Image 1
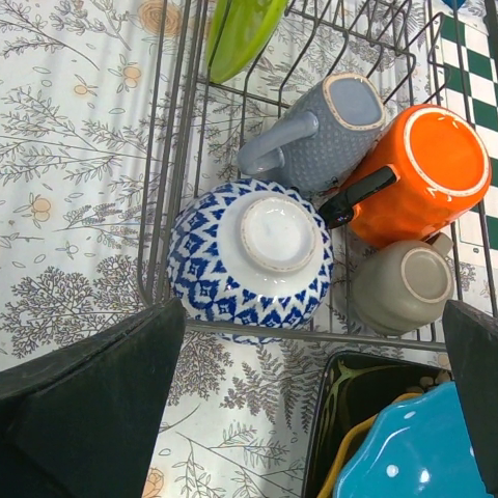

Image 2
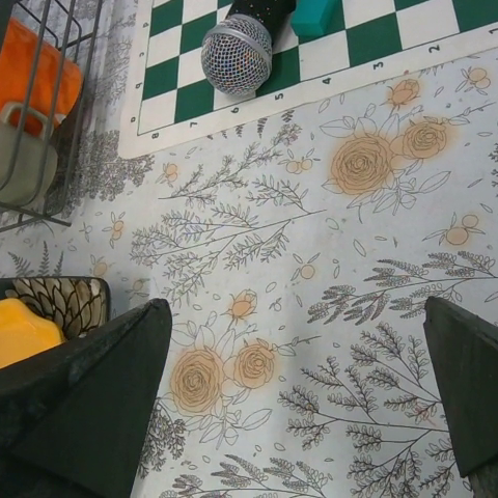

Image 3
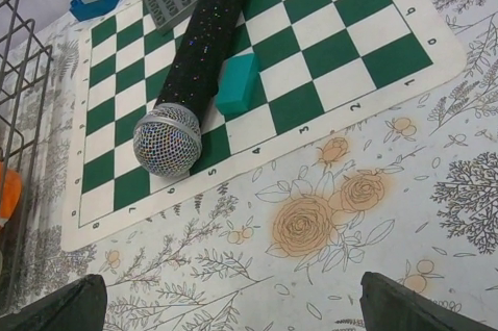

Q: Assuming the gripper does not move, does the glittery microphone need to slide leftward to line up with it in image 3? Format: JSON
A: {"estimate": false}
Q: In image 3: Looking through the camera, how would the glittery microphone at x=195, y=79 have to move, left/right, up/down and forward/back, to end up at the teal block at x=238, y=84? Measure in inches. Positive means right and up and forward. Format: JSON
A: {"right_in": 1.3, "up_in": -0.1, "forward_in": 0.1}
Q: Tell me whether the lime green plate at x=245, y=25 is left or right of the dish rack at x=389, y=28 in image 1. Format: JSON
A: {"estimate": "left"}
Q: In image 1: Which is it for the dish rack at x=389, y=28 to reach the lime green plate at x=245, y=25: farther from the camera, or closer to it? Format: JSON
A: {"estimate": "closer"}
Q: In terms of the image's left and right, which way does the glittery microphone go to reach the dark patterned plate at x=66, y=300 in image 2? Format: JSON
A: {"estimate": "left"}
